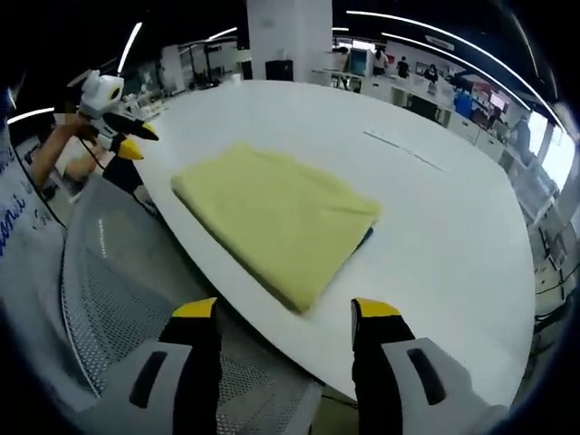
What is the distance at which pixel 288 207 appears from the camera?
31.6cm

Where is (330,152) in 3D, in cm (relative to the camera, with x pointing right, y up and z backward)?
(10.6, 15.7, -43.7)

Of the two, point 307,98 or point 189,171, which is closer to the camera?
point 189,171

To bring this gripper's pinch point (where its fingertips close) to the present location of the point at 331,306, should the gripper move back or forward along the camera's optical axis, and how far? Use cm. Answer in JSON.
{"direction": "forward", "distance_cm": 8.1}

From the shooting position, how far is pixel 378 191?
0.341 meters

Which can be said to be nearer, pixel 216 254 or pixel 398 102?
pixel 216 254

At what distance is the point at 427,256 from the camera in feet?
0.795

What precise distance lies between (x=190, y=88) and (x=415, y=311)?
23.150 feet

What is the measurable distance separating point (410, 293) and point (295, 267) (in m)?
0.166

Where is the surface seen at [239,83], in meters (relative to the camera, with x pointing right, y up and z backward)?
(-0.381, 1.094, -1.255)

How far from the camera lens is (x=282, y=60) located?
2.126 m

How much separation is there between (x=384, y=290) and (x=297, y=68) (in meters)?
3.065

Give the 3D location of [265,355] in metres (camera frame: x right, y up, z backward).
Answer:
(-0.023, -0.158, -0.177)

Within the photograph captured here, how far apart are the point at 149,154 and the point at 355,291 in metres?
0.697

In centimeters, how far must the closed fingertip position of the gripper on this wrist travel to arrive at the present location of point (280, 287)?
10.7

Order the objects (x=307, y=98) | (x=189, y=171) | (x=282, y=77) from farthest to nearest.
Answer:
(x=282, y=77)
(x=307, y=98)
(x=189, y=171)

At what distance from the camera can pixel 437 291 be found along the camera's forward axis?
0.660ft

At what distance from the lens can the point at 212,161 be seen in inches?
16.53

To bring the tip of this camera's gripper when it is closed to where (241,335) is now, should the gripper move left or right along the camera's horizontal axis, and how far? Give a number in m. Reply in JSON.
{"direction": "left", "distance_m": 0.065}

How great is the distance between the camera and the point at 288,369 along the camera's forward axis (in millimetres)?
165

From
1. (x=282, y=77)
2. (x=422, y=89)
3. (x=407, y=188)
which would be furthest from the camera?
(x=282, y=77)

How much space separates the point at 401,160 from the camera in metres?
0.421

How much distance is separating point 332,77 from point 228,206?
341.2cm

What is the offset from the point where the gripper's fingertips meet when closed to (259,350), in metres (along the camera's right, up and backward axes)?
(-0.042, -0.098, -0.055)

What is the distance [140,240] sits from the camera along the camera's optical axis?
28.5cm

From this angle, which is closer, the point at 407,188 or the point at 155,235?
the point at 155,235

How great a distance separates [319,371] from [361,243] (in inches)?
7.28
